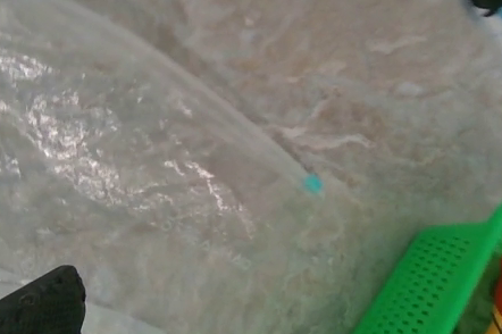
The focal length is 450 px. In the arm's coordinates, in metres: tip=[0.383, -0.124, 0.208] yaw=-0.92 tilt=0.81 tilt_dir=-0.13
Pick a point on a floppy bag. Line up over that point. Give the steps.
Floppy bag: pixel (76, 143)
Going straight down, the gripper lands at: (92, 209)
Offset right in the picture ~ -0.010 m
Offset up in the picture ~ 0.038 m
Picture right, in the arm's axes = (cos(yaw), sin(yaw)) = (cos(-0.92), sin(-0.92)) = (0.606, -0.796)
Picture up, in the arm's axes = (-sin(yaw), cos(yaw)) = (0.796, 0.606)
Move = offset right * picture right + offset up * picture up = -0.010 * (0.606, -0.796) + 0.038 * (0.796, 0.606) = (0.024, 0.031) m
New position = tip + move = (0.383, -0.124) + (0.024, 0.031) = (0.407, -0.093) m
Distance to move = sqrt(0.024**2 + 0.031**2) = 0.039 m
Lined up to begin with (within 0.02 m)? 0.039 >= 0.02, so no
